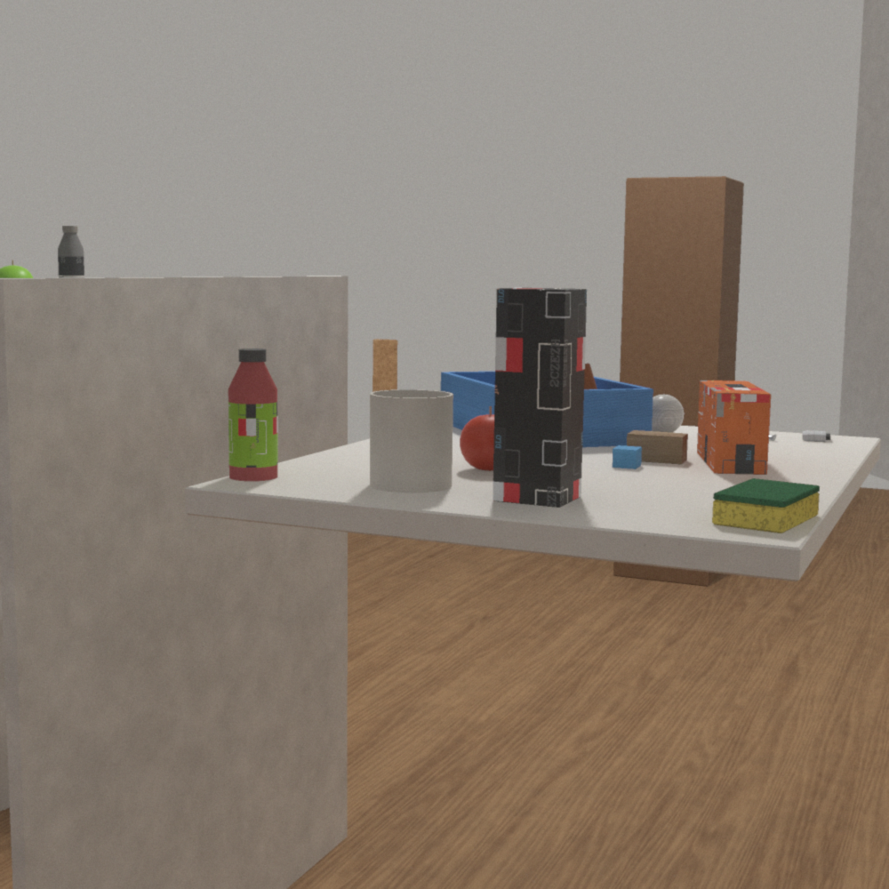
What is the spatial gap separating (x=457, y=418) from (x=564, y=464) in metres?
0.592

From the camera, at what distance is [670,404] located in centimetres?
174.3

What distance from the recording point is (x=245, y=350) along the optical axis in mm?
1344

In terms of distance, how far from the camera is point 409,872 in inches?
82.51

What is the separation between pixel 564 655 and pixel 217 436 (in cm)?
173.1

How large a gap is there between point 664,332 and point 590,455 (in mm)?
2463

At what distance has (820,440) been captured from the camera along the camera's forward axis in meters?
1.712

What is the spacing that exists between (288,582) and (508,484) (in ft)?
2.660

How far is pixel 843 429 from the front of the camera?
650.1 centimetres

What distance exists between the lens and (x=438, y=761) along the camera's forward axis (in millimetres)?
2566

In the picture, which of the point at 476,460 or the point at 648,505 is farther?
the point at 476,460

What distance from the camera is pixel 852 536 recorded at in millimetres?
4776

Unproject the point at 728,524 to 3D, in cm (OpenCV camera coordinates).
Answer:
(26.0, 7.3, 114.4)

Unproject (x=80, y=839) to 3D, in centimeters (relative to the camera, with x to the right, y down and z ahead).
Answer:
(-45.2, 49.0, 155.0)

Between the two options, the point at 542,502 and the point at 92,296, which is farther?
the point at 92,296

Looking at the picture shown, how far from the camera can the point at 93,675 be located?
1552 mm

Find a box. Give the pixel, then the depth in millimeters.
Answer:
(539,396), 1220 millimeters

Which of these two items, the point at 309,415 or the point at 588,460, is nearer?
the point at 588,460

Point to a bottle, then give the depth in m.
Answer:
[252,420], 1.342 m
